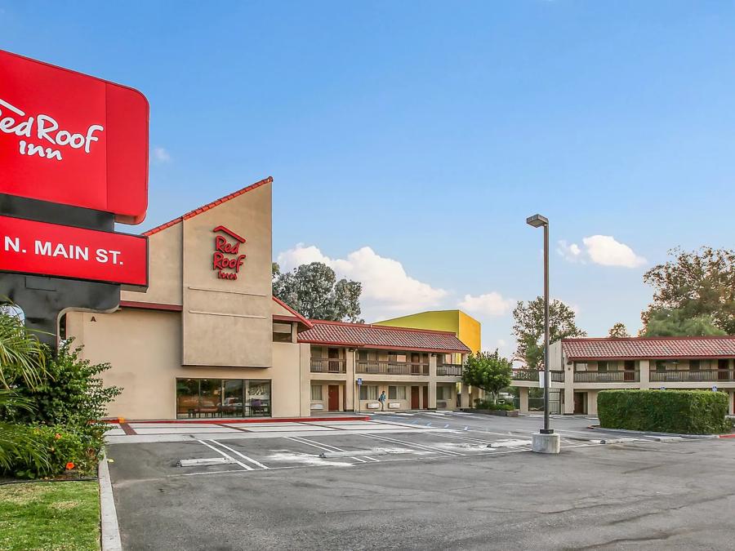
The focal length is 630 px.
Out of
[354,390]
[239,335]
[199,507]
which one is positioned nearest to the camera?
[199,507]

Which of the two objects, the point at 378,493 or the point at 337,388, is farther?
the point at 337,388

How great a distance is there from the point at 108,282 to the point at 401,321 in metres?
58.2

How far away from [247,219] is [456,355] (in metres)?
32.1

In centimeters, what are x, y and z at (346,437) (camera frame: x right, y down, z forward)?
(-77, 599, 2331)

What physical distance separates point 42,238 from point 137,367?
17027 mm

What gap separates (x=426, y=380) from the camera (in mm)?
52344

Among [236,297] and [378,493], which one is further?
[236,297]

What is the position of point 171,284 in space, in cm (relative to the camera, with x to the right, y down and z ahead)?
(-943, 43, 3041)

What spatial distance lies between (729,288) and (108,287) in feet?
257

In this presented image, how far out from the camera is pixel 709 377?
51.5 m

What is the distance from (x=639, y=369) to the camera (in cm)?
5369

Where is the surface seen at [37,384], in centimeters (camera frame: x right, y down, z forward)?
(-647, 214, 1241)

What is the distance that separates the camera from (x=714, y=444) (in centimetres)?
2528

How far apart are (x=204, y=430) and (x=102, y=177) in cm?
1270

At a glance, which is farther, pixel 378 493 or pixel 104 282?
pixel 104 282

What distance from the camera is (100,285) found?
1477 cm

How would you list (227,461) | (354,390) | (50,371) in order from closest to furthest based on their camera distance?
(50,371) → (227,461) → (354,390)

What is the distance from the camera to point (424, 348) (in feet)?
171

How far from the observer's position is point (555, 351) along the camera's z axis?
189 feet

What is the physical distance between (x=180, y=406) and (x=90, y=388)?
17769 millimetres

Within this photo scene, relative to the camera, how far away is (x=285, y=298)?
6844cm

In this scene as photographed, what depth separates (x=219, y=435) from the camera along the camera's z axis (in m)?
22.8
